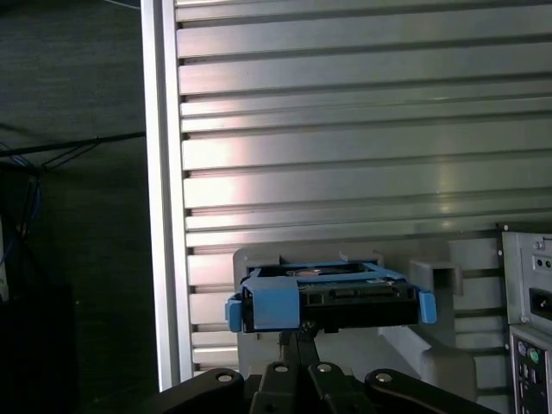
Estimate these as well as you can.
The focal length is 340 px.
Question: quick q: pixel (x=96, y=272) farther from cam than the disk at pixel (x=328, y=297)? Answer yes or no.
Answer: Yes

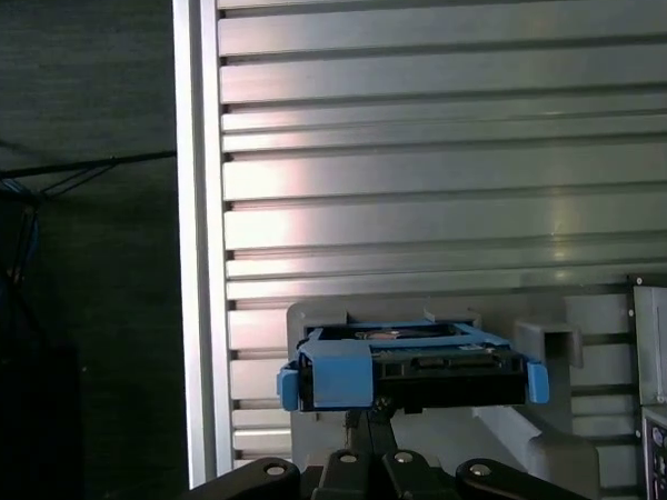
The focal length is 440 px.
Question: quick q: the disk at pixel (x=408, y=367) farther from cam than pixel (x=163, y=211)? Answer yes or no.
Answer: No

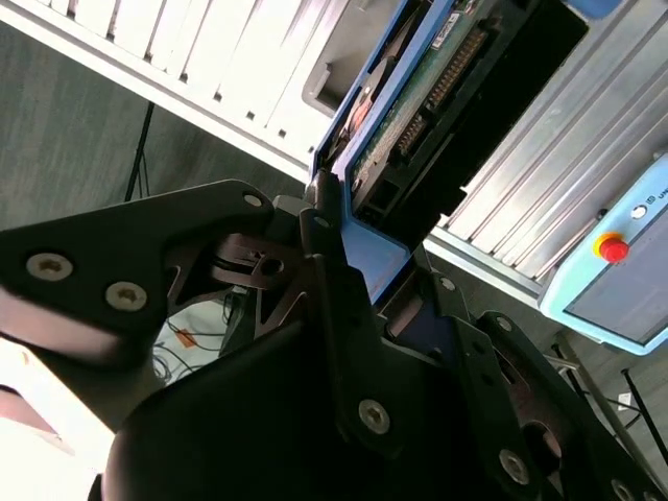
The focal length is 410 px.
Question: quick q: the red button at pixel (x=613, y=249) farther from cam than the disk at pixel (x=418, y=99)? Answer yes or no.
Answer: Yes

